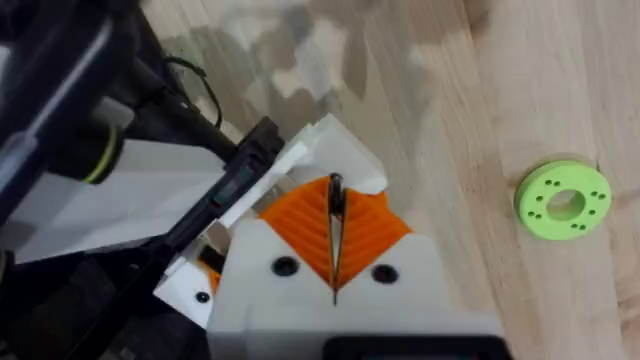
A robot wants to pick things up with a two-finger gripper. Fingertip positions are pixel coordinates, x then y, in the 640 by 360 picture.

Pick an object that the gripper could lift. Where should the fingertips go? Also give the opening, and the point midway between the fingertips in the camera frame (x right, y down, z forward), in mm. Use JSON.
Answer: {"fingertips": [[517, 230], [559, 195]], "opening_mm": 57, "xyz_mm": [235, 43, 402]}

